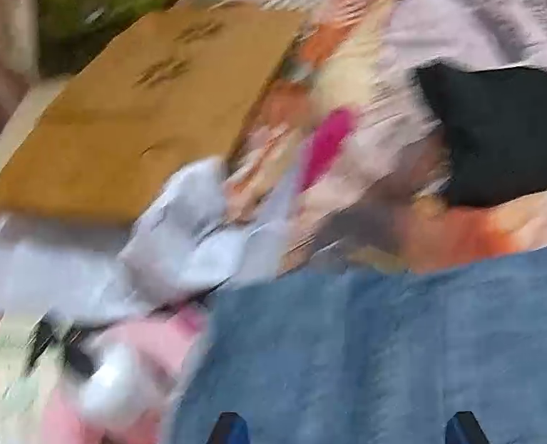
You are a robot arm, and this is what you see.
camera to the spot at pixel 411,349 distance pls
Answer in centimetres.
21.8 cm
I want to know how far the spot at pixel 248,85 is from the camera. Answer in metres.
0.571 m
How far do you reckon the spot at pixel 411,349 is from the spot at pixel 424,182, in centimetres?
22.5 cm
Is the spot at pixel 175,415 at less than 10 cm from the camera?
no
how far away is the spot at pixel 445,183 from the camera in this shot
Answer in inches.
15.5 in
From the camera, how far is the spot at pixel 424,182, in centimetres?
40.3 cm
